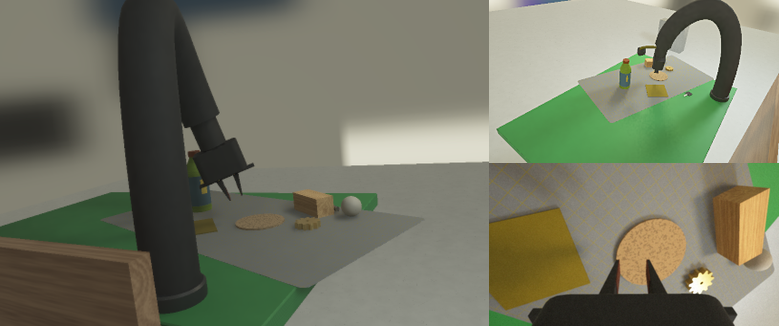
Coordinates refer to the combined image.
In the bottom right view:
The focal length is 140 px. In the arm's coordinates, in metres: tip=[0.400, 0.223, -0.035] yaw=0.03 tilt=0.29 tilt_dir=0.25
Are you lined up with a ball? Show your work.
Ball: pixel (760, 261)
Where the gripper would land: (621, 243)
Offset right in the picture: about 0.212 m
Offset up in the picture: about -0.048 m
Picture right, in the arm's axes = (cos(yaw), sin(yaw)) = (cos(0.03), sin(0.03)) = (1.000, 0.030)
Picture up, in the arm's axes = (-sin(yaw), cos(yaw)) = (-0.030, 1.000)
Move = offset right * picture right + offset up * picture up = 0.212 * (1.000, 0.030) + (-0.048) * (-0.030, 1.000) = (0.213, -0.042) m
Goal = tip + move = (0.400, 0.223) + (0.213, -0.042) = (0.613, 0.181) m
Length of the move = sqrt(0.213^2 + (-0.042)^2) = 0.217 m
Lined up (within 0.02 m)? 0.217 >= 0.02, so no
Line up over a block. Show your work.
Block: pixel (740, 222)
Where the gripper would land: (621, 243)
Offset right in the picture: about 0.135 m
Offset up in the picture: about 0.025 m
Picture right, in the arm's axes = (cos(yaw), sin(yaw)) = (cos(0.03), sin(0.03)) = (1.000, 0.030)
Picture up, in the arm's axes = (-sin(yaw), cos(yaw)) = (-0.030, 1.000)
Move = offset right * picture right + offset up * picture up = 0.135 * (1.000, 0.030) + 0.025 * (-0.030, 1.000) = (0.134, 0.029) m
Goal = tip + move = (0.400, 0.223) + (0.134, 0.029) = (0.534, 0.252) m
Length of the move = sqrt(0.134^2 + 0.029^2) = 0.137 m
Lined up already (within 0.02 m)? 0.137 >= 0.02, so no
